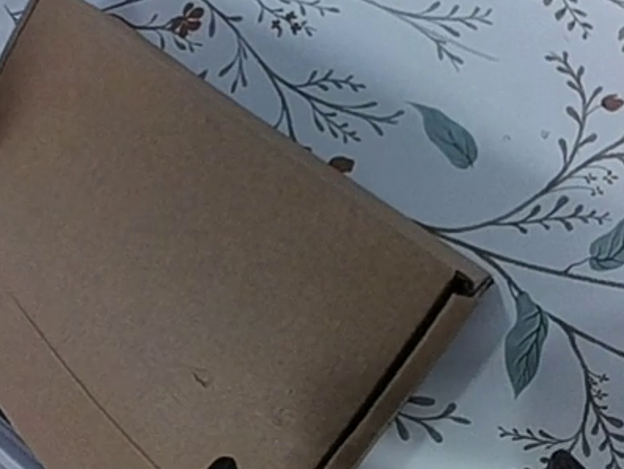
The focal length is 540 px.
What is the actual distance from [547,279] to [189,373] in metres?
0.10

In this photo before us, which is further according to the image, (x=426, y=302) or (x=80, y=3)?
(x=80, y=3)

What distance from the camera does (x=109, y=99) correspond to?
0.15m

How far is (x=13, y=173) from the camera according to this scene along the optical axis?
0.537 ft

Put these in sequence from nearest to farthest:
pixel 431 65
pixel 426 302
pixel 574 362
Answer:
pixel 426 302
pixel 574 362
pixel 431 65

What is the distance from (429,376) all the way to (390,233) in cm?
6.7

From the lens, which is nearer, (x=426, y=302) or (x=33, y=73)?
(x=426, y=302)

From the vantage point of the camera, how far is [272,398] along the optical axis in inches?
4.76

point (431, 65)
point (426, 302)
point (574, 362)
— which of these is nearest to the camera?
point (426, 302)

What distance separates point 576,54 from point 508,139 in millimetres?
34

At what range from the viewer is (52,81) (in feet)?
0.52

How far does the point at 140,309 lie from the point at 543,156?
0.12 metres

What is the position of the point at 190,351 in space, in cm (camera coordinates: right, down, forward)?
(-3.1, 2.9, 13.1)

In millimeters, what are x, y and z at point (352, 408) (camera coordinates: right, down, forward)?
(8, 38, 113)

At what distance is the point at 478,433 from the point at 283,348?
0.238ft

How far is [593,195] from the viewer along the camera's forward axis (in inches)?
5.45

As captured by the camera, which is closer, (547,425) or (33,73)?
(547,425)

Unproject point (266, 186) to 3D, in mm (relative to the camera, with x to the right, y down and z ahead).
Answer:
(-10, -11, 123)

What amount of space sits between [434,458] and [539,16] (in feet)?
0.47

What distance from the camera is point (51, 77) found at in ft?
0.52

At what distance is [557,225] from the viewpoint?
0.468 ft

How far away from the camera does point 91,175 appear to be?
14.7 cm

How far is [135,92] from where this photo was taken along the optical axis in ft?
0.46
